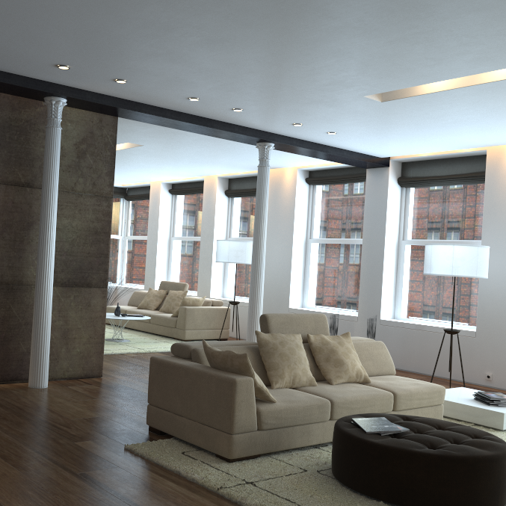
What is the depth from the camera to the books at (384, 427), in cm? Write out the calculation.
Opposite edges: (352, 419), (409, 430)
True span parallel to the image plane: about 37.5 cm
Span in pixels = sqrt((409 - 352)^2 + (430 - 419)^2) = 58 px
Focal length: about 660 px
Depth = focal length * true span / span in pixels = 660 * 37.5 / 58 = 426.7 cm
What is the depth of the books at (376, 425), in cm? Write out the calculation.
Opposite edges: (355, 423), (406, 428)
True span parallel to the image plane: about 32.7 cm
Span in pixels = sqrt((406 - 355)^2 + (428 - 423)^2) = 51 px
Depth = focal length * true span / span in pixels = 660 * 32.7 / 51 = 423.2 cm
